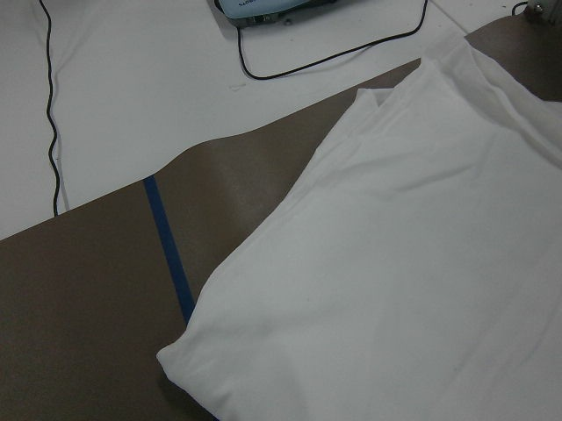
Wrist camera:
The depth gap between point x=450, y=394 and the farther point x=429, y=87 is 109 mm.
The camera is separated from point x=332, y=262 by 281 mm.
The camera is separated from point x=356, y=32 by 545 mm.
The distance from the camera to point x=423, y=318 is 253 mm.
The distance between the lens and point x=499, y=26 is 363 mm.
From the lens, point x=190, y=252 is about 302 mm away.
